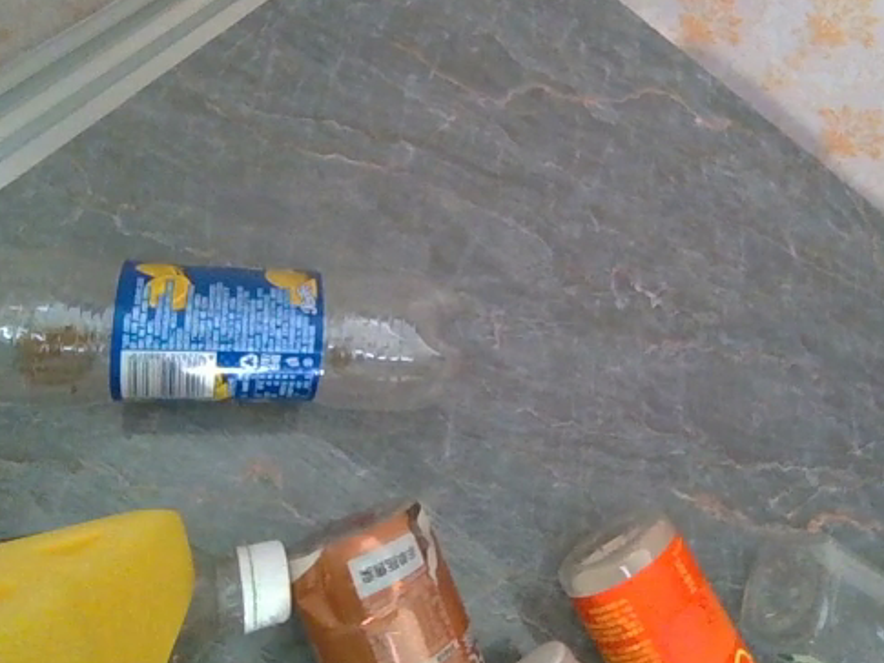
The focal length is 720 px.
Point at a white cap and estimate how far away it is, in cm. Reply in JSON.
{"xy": [265, 571], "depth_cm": 26.0}
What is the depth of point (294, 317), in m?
0.290
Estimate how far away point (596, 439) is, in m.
0.390
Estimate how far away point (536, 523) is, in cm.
35.7
